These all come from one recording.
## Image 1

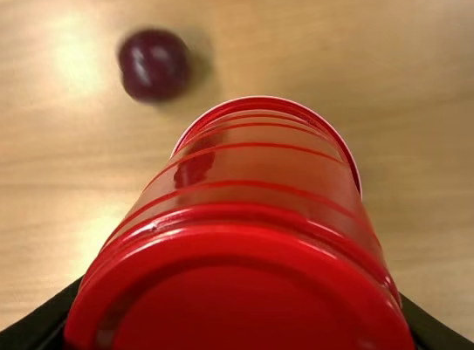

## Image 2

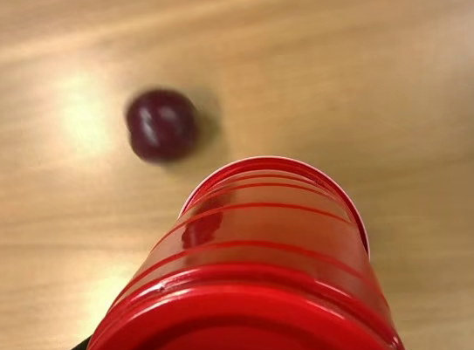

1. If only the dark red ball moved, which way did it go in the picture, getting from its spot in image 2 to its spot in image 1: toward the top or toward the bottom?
Toward the top
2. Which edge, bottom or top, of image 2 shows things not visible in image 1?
Top
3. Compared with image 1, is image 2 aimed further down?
No
